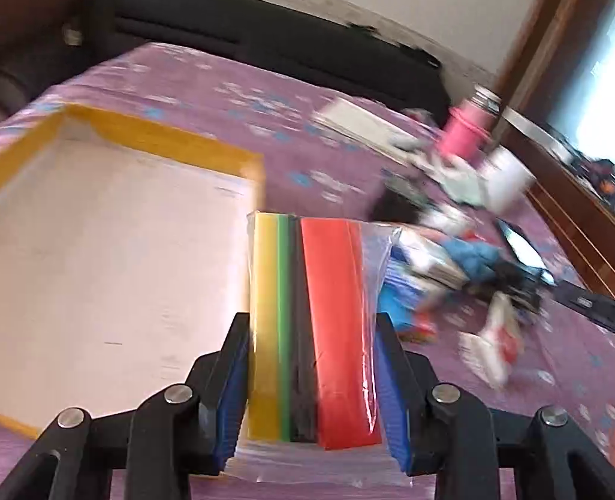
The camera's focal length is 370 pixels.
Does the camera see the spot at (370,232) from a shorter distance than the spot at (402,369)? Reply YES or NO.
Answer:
NO
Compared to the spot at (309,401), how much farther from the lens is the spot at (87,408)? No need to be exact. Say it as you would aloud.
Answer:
six centimetres
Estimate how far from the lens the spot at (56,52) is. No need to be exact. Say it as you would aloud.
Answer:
one hundred six centimetres
